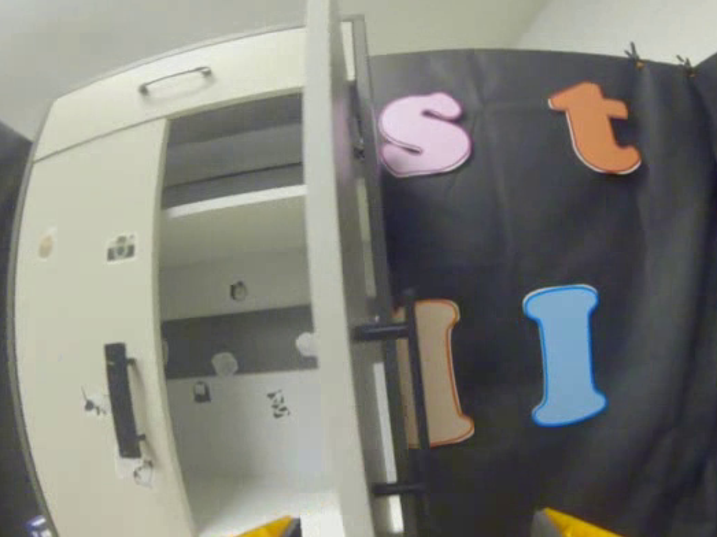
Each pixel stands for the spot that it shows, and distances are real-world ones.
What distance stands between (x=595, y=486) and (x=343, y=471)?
84.4 cm

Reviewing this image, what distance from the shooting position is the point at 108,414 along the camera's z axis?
453 mm

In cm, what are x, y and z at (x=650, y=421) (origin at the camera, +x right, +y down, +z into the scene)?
(61.9, 34.8, 72.3)

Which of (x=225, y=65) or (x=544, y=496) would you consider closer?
(x=225, y=65)

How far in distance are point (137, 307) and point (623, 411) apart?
2.969 ft

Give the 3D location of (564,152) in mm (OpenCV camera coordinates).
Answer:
(436, -306, 859)

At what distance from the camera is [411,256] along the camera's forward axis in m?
0.852

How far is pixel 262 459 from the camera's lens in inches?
28.25

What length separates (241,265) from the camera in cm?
79.1

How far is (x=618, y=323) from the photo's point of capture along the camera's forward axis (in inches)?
30.95

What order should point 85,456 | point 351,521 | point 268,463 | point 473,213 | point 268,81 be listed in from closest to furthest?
point 351,521
point 85,456
point 268,81
point 268,463
point 473,213

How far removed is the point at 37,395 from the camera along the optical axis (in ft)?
1.507

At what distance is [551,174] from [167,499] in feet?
3.096

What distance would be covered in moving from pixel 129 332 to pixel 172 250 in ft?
0.785

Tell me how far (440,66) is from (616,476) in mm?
1145

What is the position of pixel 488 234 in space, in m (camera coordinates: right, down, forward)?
(0.256, -0.081, 0.844)

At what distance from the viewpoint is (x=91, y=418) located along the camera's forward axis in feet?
1.484

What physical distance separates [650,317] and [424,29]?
2.468 metres

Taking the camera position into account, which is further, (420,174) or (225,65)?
(420,174)

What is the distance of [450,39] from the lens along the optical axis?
2.499 metres

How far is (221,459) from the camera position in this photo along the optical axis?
0.722 meters

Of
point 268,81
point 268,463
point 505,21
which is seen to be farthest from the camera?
point 505,21
